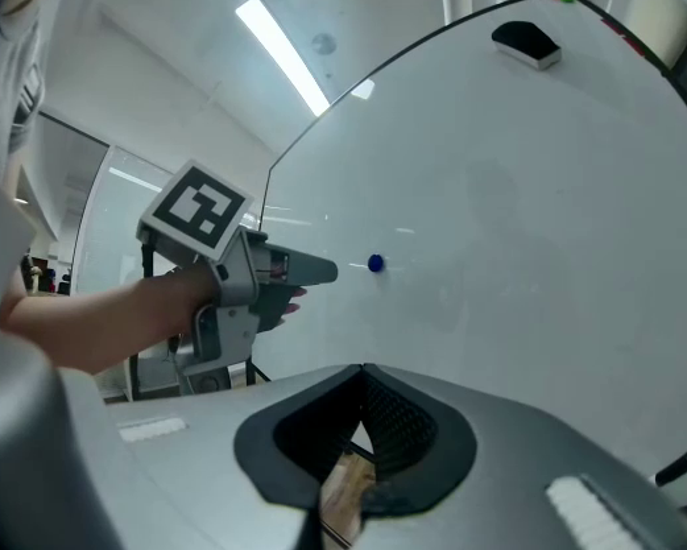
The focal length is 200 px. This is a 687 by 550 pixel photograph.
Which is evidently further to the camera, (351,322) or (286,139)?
(286,139)

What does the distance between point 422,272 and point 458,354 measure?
0.117m

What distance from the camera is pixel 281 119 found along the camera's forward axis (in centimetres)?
221.7

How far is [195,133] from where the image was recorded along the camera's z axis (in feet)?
6.124

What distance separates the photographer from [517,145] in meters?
0.165

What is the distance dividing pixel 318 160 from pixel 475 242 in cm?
48.6

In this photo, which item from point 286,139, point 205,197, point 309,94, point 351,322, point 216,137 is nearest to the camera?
point 205,197

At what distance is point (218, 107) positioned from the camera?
1.971 meters

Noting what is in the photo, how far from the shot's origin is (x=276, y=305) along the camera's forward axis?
210 millimetres

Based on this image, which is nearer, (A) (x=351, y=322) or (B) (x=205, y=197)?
(B) (x=205, y=197)

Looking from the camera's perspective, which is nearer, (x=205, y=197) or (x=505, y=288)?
(x=205, y=197)

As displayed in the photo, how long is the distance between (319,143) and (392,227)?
0.423m

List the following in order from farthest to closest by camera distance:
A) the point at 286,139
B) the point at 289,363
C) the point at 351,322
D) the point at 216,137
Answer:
the point at 286,139
the point at 216,137
the point at 289,363
the point at 351,322

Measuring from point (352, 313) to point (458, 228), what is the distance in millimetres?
224

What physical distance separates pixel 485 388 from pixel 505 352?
1.94 inches

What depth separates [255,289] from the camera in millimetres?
142

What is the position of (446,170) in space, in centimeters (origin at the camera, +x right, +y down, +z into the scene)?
(14.5, -14.9, 24.1)

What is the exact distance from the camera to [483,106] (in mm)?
193

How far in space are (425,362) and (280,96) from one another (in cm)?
289.7

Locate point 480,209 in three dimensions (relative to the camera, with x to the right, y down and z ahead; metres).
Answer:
(0.168, -0.081, 0.205)

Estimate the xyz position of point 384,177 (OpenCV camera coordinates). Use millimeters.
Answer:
(71, -175, 329)

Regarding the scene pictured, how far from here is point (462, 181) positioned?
0.223 meters

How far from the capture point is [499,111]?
0.177 m
